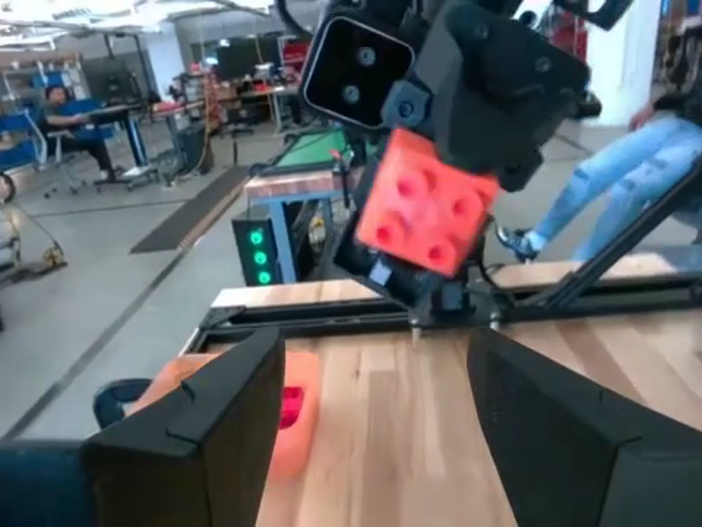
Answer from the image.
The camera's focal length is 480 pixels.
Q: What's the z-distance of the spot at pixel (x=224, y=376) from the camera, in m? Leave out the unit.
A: 0.077
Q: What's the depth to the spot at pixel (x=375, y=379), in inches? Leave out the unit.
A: 23.3
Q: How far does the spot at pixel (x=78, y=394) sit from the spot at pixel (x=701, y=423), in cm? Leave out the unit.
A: 242.0
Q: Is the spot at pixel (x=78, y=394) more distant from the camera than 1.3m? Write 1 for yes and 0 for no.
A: 1
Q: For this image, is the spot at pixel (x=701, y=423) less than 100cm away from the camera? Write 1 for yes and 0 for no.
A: 1
